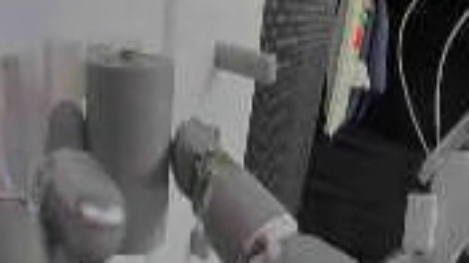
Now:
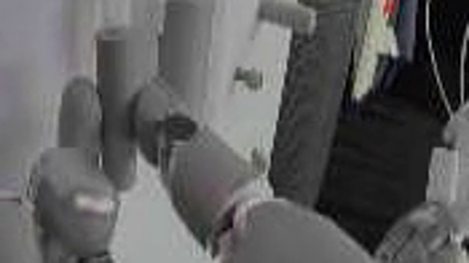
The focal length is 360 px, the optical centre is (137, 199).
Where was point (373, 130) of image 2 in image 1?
[348, 161]
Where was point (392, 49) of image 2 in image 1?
[364, 82]
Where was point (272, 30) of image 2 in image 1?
[230, 81]
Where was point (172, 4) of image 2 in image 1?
[99, 66]
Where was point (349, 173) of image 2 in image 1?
[324, 207]
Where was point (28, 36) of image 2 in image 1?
out of view
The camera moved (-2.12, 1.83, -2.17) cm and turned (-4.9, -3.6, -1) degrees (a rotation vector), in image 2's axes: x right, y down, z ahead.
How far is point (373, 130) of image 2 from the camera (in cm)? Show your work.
Match in image 1: (348, 161)
Lens distortion: too large to triangulate
Depth ≈ 211.1 cm
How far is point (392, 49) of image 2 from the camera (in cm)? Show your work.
Match in image 1: (364, 82)
Lens distortion: too large to triangulate
Depth ≈ 144.9 cm
